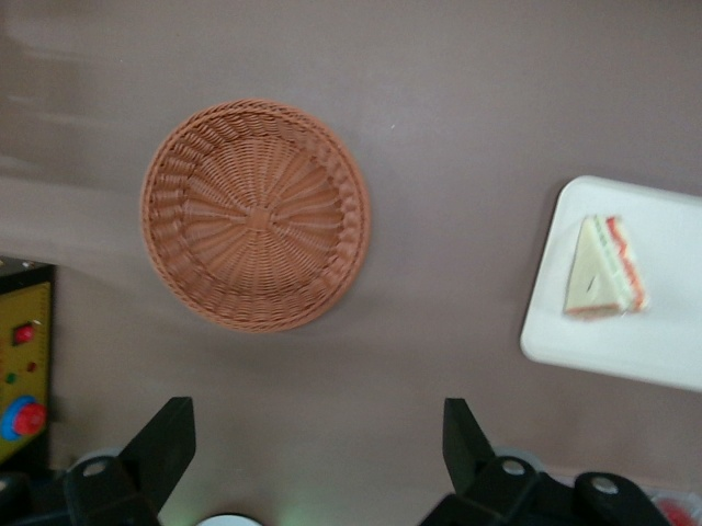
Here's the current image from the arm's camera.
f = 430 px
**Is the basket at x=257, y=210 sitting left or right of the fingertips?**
Left, that's it.

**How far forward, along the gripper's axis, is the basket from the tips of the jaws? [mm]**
Looks like 427 mm.

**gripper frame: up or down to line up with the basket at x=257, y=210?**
It's up in the gripper's frame.

